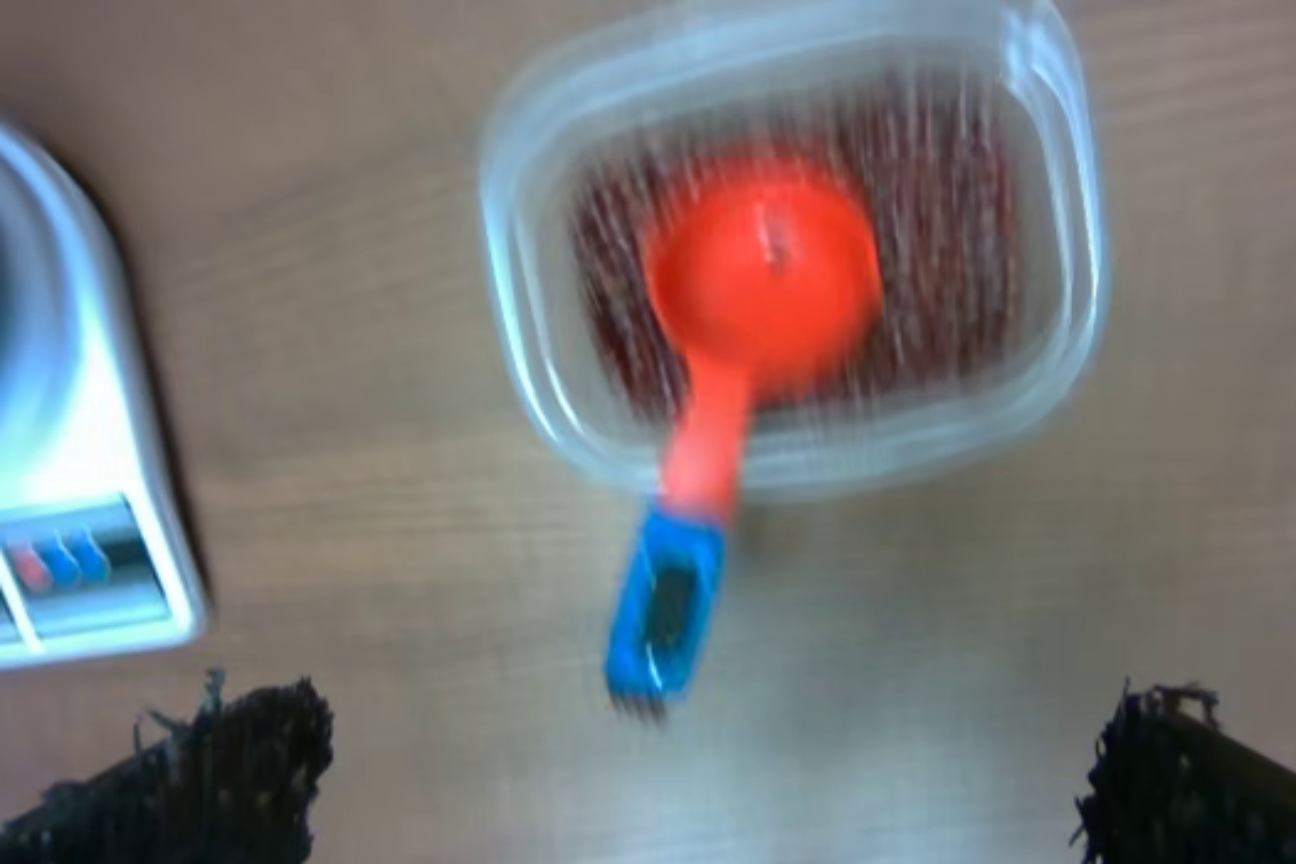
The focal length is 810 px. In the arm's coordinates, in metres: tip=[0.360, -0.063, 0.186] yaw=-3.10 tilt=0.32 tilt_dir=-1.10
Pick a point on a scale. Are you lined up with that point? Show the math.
Scale: at (65, 559)
Spot straight below the gripper: (797, 466)
Offset right in the picture ≈ -0.292 m
Offset up in the picture ≈ -0.045 m
Picture right, in the arm's axes = (cos(yaw), sin(yaw)) = (cos(-3.10), sin(-3.10)) = (-0.999, -0.042)
Picture up, in the arm's axes = (-sin(yaw), cos(yaw)) = (0.042, -0.999)
Move = offset right × picture right + offset up × picture up = -0.292 × (-0.999, -0.042) + (-0.045) × (0.042, -0.999) = (0.290, 0.057) m
New position = tip + move = (0.360, -0.063) + (0.290, 0.057) = (0.650, -0.006) m
Length of the move = √(0.290² + 0.057²) = 0.296 m
Lined up (within 0.02 m)? 0.296 ≥ 0.02, so no
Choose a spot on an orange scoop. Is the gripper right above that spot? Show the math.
Orange scoop: at (761, 257)
Spot straight below the gripper: (797, 466)
Offset right in the picture ≈ -0.009 m
Offset up in the picture ≈ 0.068 m
Picture right, in the arm's axes = (cos(yaw), sin(yaw)) = (cos(-3.10), sin(-3.10)) = (-0.999, -0.042)
Picture up, in the arm's axes = (-sin(yaw), cos(yaw)) = (0.042, -0.999)
Move = offset right × picture right + offset up × picture up = -0.009 × (-0.999, -0.042) + 0.068 × (0.042, -0.999) = (0.012, -0.068) m
New position = tip + move = (0.360, -0.063) + (0.012, -0.068) = (0.372, -0.131) m
Length of the move = √(0.012² + (-0.068)²) = 0.069 m
Lined up (within 0.02 m)? 0.069 ≥ 0.02, so no
